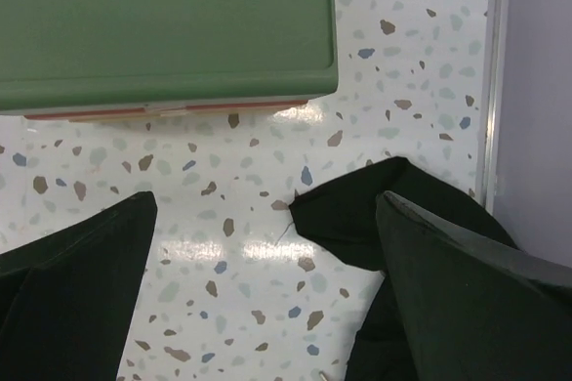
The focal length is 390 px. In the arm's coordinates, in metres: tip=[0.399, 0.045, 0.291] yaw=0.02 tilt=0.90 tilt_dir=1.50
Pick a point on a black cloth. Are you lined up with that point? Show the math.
Black cloth: pixel (367, 216)
Going straight down, the gripper lands at: (238, 172)
Offset right in the image ≈ 0.142 m
Offset up in the image ≈ -0.048 m
Image right, in the arm's axes = (cos(yaw), sin(yaw)) = (cos(0.02), sin(0.02)) = (1.000, 0.020)
Image up, in the arm's axes = (-sin(yaw), cos(yaw)) = (-0.020, 1.000)
Move = offset right * image right + offset up * image up = 0.142 * (1.000, 0.020) + (-0.048) * (-0.020, 1.000) = (0.143, -0.045) m
Target = tip + move = (0.399, 0.045) + (0.143, -0.045) = (0.542, 0.000) m
Distance to move = sqrt(0.143^2 + (-0.045)^2) = 0.150 m
Lined up (within 0.02 m)? 0.150 >= 0.02, so no
